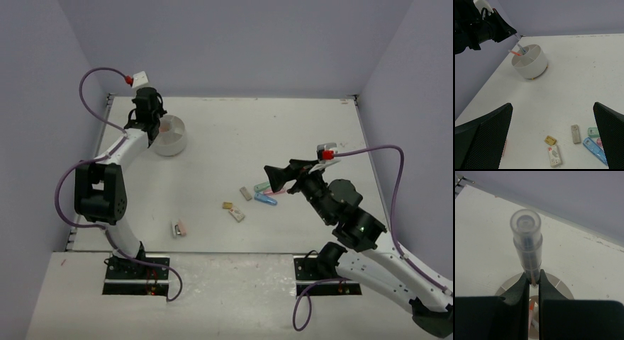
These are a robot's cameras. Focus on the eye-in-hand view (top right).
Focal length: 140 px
Query: Looking down the gripper's axis, how far ahead of the tips is the grey eraser at pixel (575, 133)? A rough figure will do.
Result: 3 inches from the fingertips.
Query: Quick one: lateral offset from the jaws to the green capsule at pixel (592, 131)? A rough figure will do.
Result: About 4 inches right.
Query: The blue capsule at pixel (595, 149), left of the hand or right of it?
Result: Right, judging by the image.
Query: Robot, is the labelled white eraser at pixel (554, 155) under 6 inches from your finger tips?
Result: no
